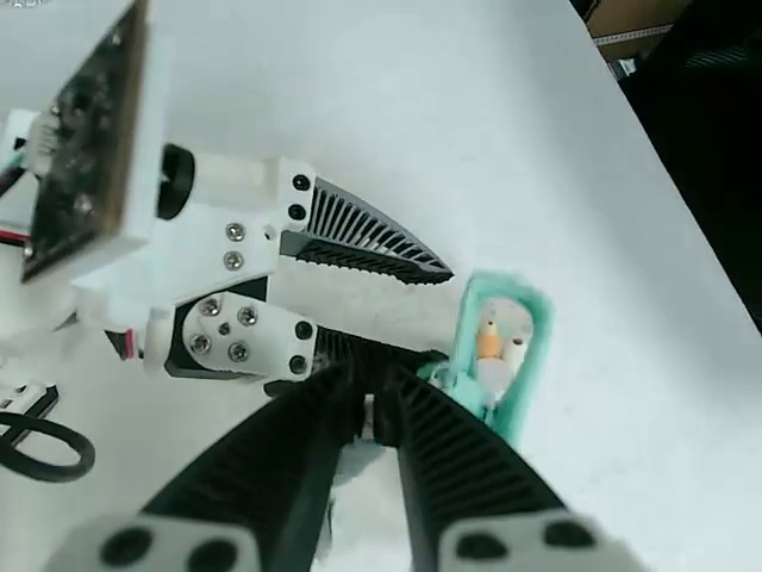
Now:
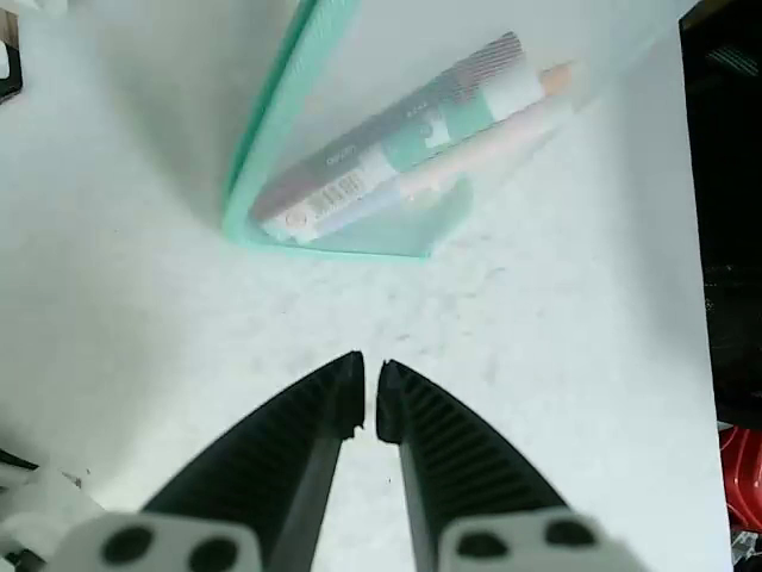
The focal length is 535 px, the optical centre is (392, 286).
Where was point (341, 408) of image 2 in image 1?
on the gripper
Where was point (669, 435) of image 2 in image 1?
out of view
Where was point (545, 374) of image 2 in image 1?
[606, 475]
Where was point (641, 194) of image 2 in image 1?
[657, 259]
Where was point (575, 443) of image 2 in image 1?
[663, 538]
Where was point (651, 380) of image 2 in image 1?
[734, 444]
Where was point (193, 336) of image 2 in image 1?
hidden
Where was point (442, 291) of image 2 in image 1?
hidden
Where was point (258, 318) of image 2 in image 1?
hidden
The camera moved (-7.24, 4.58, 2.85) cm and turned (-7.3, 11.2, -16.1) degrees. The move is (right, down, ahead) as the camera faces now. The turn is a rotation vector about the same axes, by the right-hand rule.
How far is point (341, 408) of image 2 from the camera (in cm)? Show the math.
Same point in image 1: it moves with the camera, so can't triangulate
Estimated depth ~ 12.0 cm
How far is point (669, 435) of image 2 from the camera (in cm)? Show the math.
Same point in image 1: out of view, so can't triangulate
Estimated depth ~ 45.9 cm
